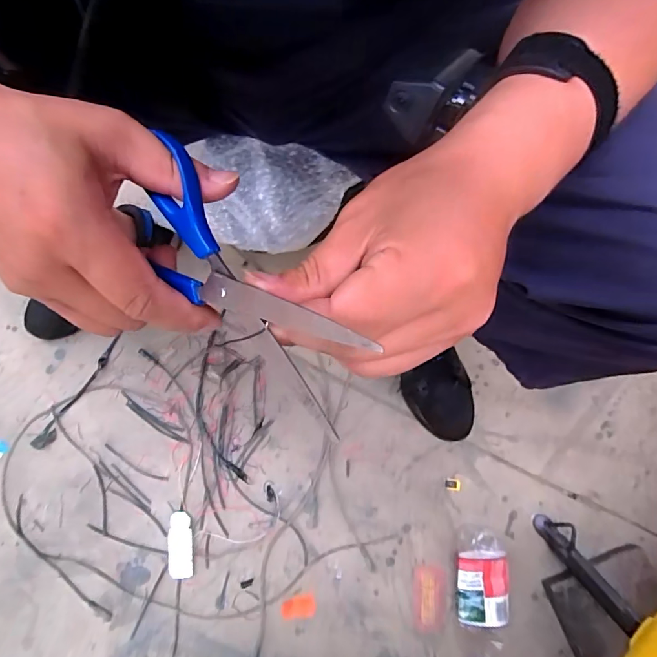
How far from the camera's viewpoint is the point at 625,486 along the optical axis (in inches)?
29.60

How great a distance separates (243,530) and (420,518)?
276mm

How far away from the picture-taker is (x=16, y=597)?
0.610 meters

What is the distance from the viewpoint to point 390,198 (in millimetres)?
166

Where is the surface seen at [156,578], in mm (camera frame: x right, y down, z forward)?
(-260, 373, 636)

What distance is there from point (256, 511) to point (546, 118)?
639mm

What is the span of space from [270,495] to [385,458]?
0.631 feet

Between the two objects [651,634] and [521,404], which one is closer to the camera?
[651,634]

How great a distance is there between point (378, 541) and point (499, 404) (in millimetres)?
293

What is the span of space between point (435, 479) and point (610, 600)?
0.250 m

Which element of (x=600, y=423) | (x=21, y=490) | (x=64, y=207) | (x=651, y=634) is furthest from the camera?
(x=600, y=423)

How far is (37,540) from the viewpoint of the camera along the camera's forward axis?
2.033ft

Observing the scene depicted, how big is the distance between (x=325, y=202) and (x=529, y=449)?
52.6 cm

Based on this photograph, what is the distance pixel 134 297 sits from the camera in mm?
172

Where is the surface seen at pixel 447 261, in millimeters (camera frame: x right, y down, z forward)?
(39, -23, 149)

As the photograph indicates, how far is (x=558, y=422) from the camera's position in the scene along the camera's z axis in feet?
2.482

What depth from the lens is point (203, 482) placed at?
66.7cm

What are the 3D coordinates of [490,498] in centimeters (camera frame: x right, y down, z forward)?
(24.9, 26.4, 72.0)

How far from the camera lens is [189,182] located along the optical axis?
183 millimetres

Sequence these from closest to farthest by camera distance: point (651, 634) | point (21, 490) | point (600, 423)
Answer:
point (651, 634), point (21, 490), point (600, 423)

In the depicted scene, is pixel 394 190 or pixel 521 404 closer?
pixel 394 190

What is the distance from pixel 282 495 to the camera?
68.1cm

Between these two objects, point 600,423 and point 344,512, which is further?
point 600,423
